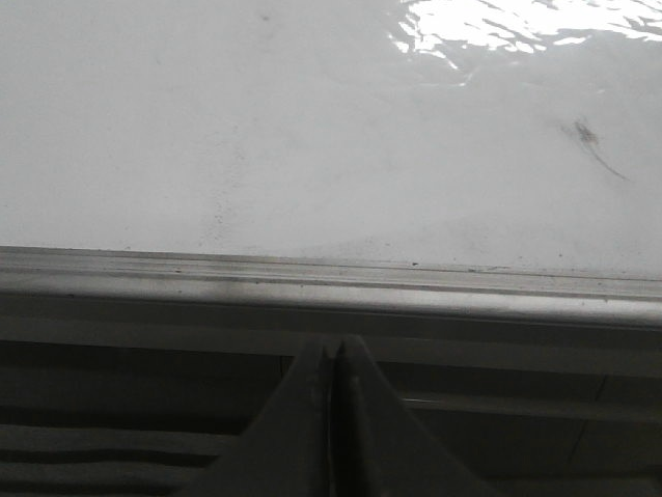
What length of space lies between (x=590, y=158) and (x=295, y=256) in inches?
4.95

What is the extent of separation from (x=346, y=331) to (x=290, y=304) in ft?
0.083

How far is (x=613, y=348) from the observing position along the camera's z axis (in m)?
0.199

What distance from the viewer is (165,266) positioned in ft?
0.710

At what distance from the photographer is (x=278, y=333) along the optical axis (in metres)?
0.214

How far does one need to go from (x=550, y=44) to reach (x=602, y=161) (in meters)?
0.053

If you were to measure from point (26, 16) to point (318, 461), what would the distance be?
248 mm

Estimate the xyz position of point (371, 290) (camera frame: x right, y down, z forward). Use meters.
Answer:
(0.016, 0.016, 0.204)

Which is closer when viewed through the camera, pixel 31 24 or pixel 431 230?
pixel 431 230

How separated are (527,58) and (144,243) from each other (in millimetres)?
178

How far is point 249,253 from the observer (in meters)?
0.214

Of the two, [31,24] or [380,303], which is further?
[31,24]

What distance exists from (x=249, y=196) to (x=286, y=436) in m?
0.151

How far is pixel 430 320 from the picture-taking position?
7.95 inches

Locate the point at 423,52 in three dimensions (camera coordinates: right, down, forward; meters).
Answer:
(0.039, -0.083, 0.214)

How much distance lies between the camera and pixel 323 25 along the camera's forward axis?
0.715 feet

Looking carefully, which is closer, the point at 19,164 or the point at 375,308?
the point at 375,308

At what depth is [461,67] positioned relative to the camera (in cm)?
21.2

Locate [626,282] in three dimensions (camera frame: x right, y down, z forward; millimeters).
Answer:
(115, 13, 201)

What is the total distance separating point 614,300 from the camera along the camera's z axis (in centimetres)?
19.9

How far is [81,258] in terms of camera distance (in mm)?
220
